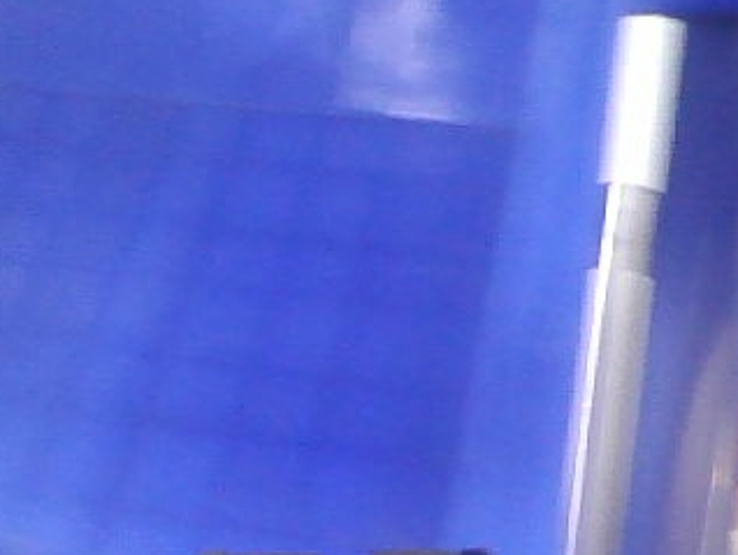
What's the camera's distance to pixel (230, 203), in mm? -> 481 millimetres.
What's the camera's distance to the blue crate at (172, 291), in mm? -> 458 millimetres.
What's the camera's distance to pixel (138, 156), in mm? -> 502 millimetres.
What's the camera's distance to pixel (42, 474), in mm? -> 411 millimetres.
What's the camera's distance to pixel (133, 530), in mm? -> 395 millimetres.
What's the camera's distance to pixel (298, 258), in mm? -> 462 millimetres.
